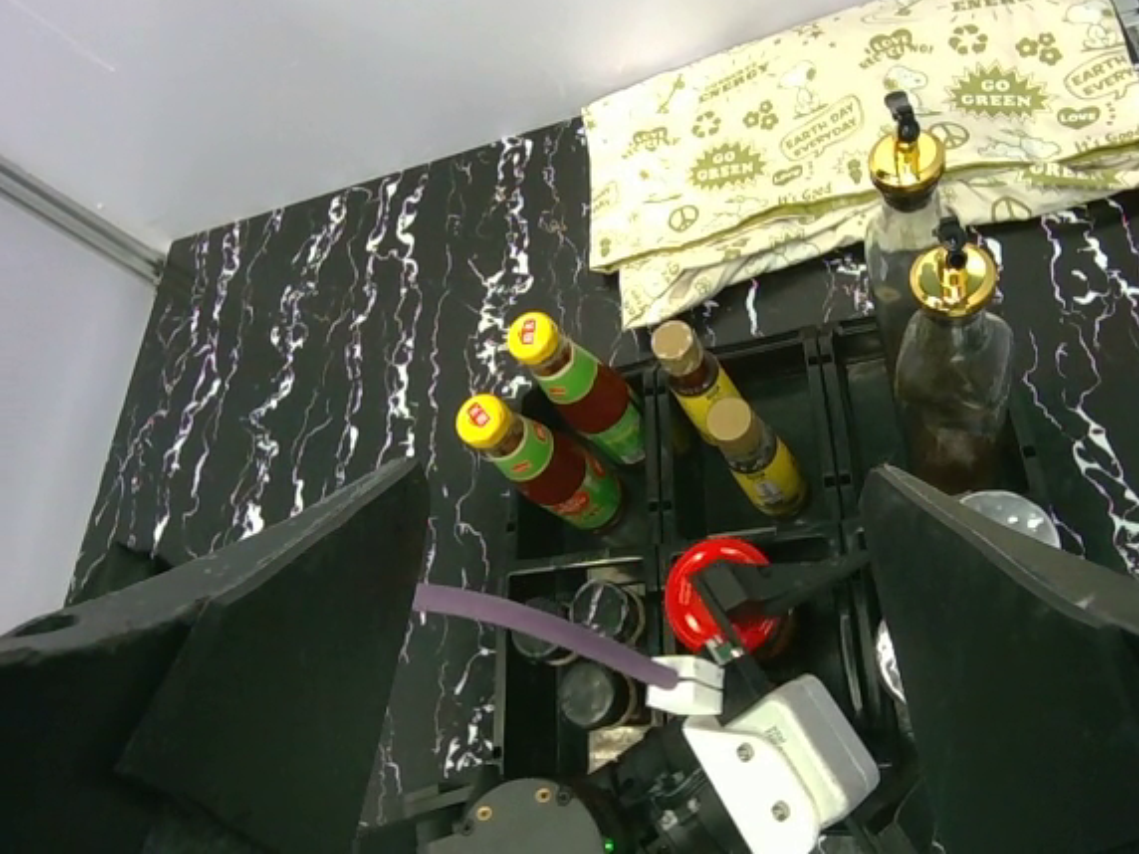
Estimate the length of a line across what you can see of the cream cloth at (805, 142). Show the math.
Physical size ~ 46.6 cm
Endpoints: (592, 202), (1127, 54)
Apparent size = sqrt((1127 - 592)**2 + (202 - 54)**2) = 555 px
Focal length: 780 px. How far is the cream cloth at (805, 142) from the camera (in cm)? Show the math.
Depth = focal length * physical size / apparent size = 780 * 46.6 / 555 = 65.5 cm
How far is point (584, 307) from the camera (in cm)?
73.6
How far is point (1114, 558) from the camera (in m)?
0.501
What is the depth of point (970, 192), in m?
0.620
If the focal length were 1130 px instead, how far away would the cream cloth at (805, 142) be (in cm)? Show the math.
Depth = focal length * physical size / apparent size = 1130 * 46.6 / 555 = 94.9 cm
